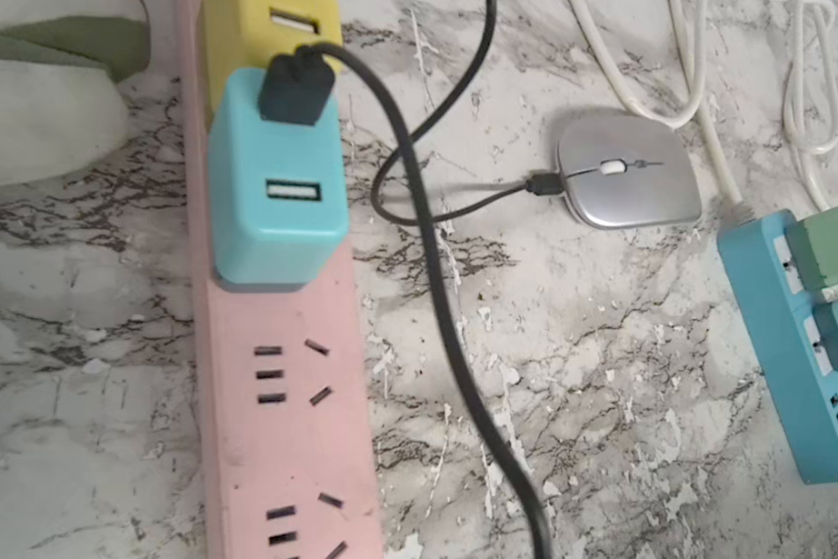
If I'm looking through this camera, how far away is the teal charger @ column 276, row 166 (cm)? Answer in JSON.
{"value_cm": 14.0}
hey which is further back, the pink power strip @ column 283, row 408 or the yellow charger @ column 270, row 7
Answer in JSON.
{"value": "pink power strip"}
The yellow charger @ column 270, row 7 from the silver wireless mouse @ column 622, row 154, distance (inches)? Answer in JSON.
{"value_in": 8.0}
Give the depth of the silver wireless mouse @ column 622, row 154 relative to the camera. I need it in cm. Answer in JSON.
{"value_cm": 31.3}
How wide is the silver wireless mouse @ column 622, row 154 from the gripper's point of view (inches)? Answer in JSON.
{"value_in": 2.3}
